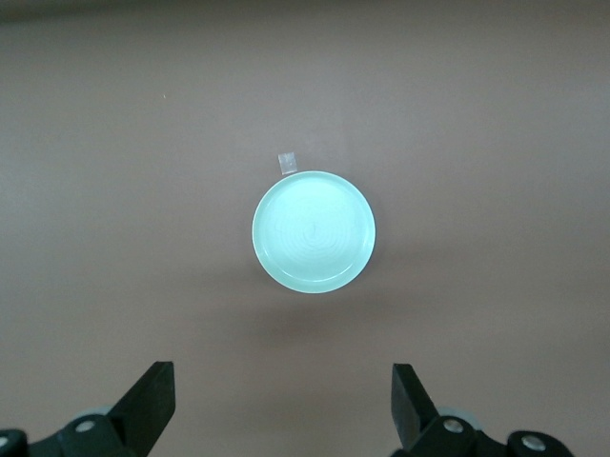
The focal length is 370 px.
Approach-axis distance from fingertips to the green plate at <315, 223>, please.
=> 41 cm
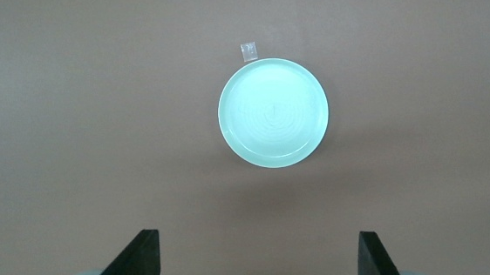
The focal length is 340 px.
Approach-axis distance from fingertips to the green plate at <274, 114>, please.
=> 42 cm
